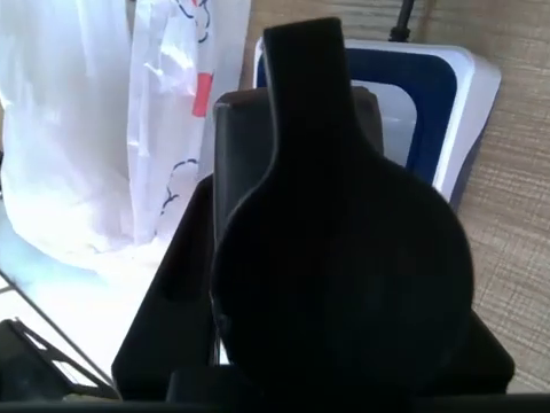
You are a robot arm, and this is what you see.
Operator: Tell me which of point (548,246) and point (36,17) sits nearer to the lens.
Robot: point (548,246)
Operator: I want to know how far point (528,203) is from the camera. Answer in centimeters.
Robot: 16.8
Operator: Depth comparison between point (29,182) and point (167,203): which is farther?
Robot: point (29,182)
Operator: What depth does the camera see point (71,282) at? Answer in centimeters.
Robot: 196.6
Operator: Tell me the distance from the viewpoint to point (99,124). Answer in centimeters.
Robot: 31.0
Operator: If you stretched a string from point (99,124) straight to point (167,203), how long would it be? Answer in centimeters.
Robot: 11.8
